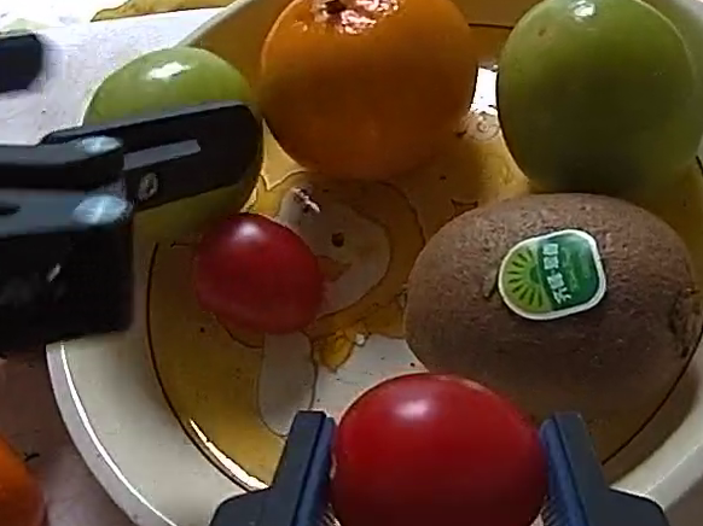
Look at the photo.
- How about the sticker, does it exceed 0.0094 m across? Reply YES or NO.
- YES.
- Of the two, the cream ceramic bowl and the round red tomato at column 435, row 466, which is closest to the camera? Reply in plain English.
- Of the cream ceramic bowl and the round red tomato at column 435, row 466, the camera is closer to the round red tomato.
- What distance is the kiwi from the camera at? Reply in plain English.
- The kiwi is at a depth of 0.141 m.
- Estimate the distance that separates the sticker at column 550, row 275 and the round red tomato at column 435, row 466. Reply in plain English.
- The round red tomato at column 435, row 466 lies at a distance from the sticker at column 550, row 275 of about 0.054 m.
